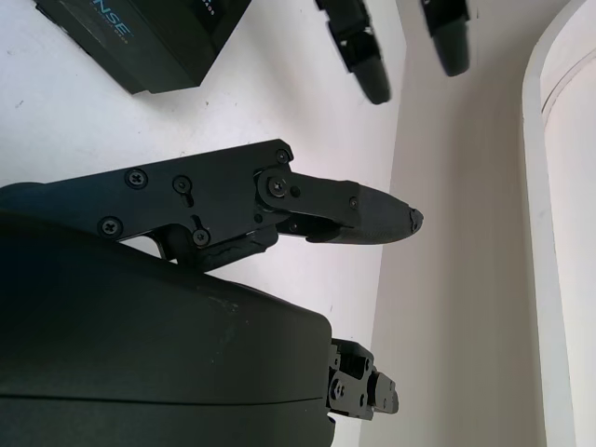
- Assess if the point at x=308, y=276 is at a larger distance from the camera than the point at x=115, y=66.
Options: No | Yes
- Yes
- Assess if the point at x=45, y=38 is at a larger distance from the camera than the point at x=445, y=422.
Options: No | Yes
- No
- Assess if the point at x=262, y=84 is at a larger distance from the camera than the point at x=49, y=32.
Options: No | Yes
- Yes
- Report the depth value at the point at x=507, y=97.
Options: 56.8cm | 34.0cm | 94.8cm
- 94.8cm
